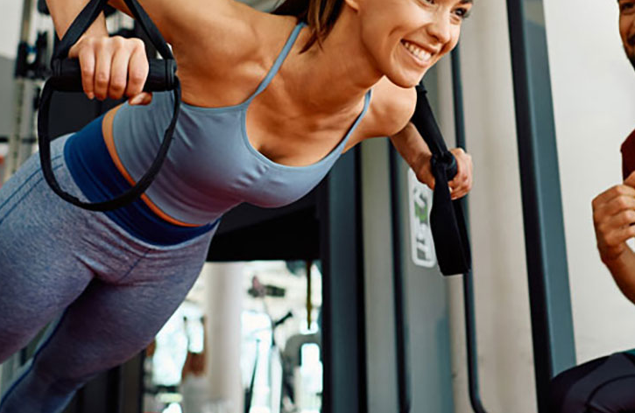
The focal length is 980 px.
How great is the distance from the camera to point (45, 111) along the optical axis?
112 cm

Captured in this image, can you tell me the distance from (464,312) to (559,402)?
800 mm

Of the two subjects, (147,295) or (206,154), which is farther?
(147,295)

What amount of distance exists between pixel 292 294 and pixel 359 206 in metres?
8.71

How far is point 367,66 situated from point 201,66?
0.81ft

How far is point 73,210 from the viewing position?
1.55 meters

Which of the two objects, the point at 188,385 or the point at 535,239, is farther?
the point at 188,385

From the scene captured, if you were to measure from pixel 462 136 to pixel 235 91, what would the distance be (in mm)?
1050

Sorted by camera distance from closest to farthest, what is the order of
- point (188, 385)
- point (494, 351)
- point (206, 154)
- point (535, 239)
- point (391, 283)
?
point (206, 154) < point (535, 239) < point (494, 351) < point (391, 283) < point (188, 385)

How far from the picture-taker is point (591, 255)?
8.32 ft

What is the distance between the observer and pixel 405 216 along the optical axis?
13.0 ft

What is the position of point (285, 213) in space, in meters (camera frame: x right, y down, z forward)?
(-0.11, 0.02, 3.34)

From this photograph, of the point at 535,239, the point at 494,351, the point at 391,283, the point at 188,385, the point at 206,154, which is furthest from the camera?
the point at 188,385

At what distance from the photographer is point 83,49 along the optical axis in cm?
108

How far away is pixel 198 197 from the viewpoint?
1499 millimetres

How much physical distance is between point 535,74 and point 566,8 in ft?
2.09

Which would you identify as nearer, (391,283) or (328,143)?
(328,143)

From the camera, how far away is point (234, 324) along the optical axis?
8.46 metres

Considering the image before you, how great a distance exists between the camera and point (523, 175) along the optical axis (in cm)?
209

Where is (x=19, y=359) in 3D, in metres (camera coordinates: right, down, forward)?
(-1.22, 0.62, 4.04)

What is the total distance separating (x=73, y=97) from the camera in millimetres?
3910

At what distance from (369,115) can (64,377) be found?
30.0 inches

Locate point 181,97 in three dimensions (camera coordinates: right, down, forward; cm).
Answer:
(-20, -16, 143)
